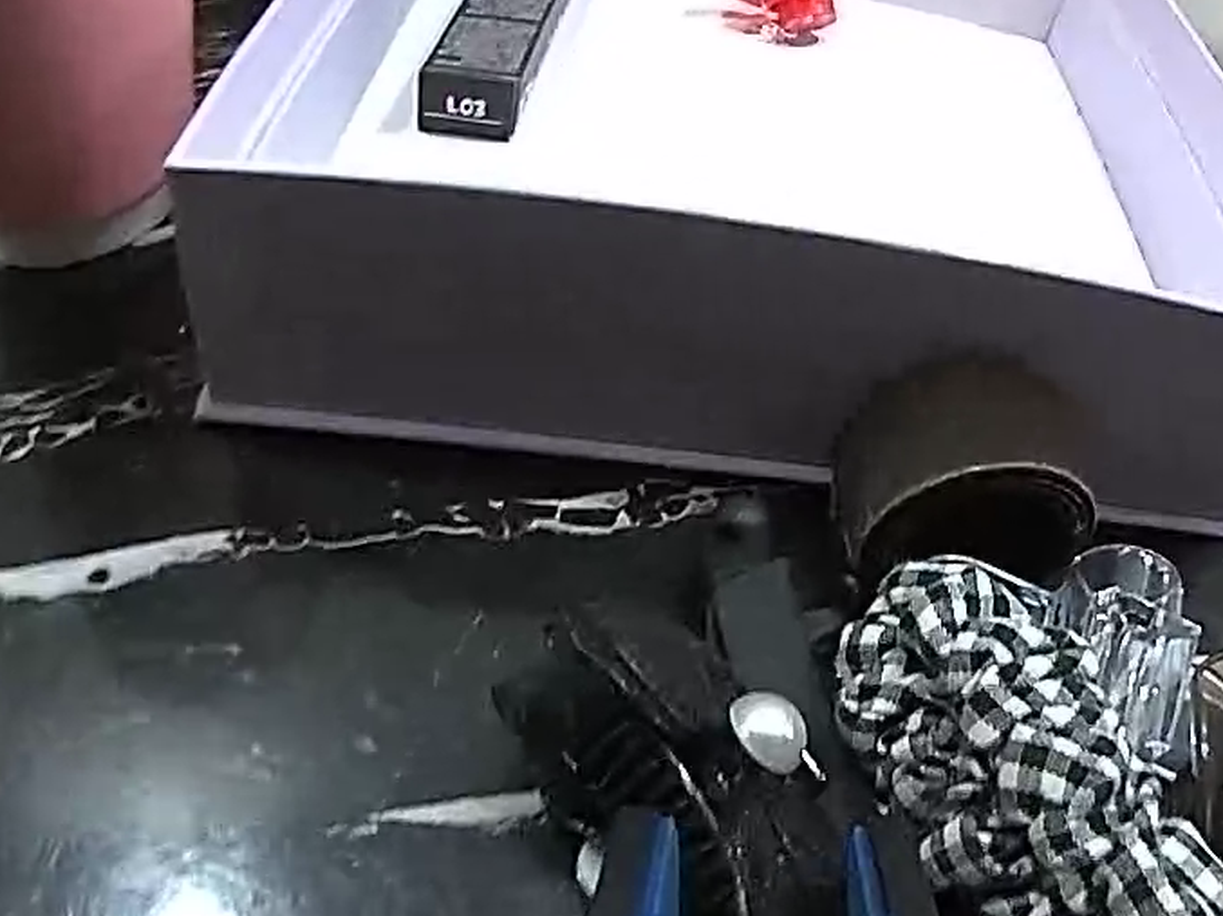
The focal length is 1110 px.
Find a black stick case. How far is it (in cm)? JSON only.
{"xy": [506, 24], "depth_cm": 26.0}
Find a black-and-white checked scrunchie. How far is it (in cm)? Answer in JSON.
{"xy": [1048, 783], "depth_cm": 13.1}
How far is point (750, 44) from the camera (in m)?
0.312
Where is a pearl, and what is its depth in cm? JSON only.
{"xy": [766, 730], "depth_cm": 14.4}
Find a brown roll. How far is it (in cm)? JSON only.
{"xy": [961, 458], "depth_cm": 17.5}
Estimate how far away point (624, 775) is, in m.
0.147
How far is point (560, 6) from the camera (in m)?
0.290
